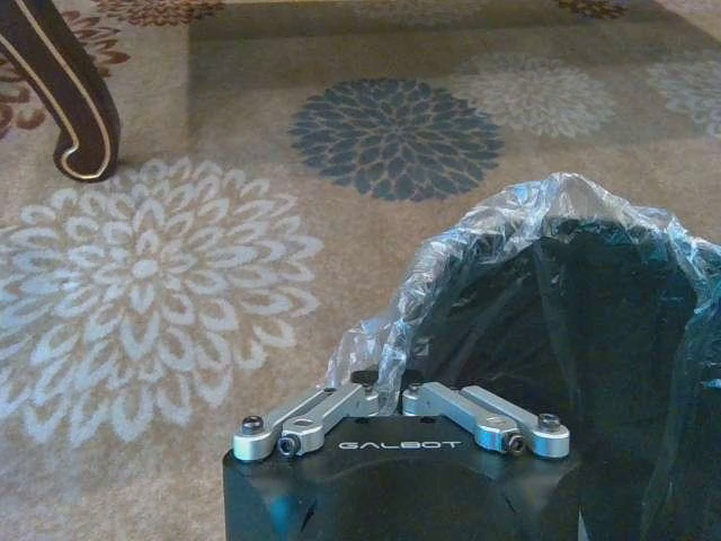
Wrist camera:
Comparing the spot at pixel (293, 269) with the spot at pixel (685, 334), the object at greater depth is the spot at pixel (293, 269).
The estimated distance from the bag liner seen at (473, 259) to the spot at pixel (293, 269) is 40.1 cm.
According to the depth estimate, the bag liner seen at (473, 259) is 21.0 cm from the camera.
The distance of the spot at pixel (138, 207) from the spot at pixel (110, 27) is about 60.5 cm.
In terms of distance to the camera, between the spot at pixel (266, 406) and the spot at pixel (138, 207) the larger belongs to the spot at pixel (138, 207).
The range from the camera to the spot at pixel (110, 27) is 96.9 cm.
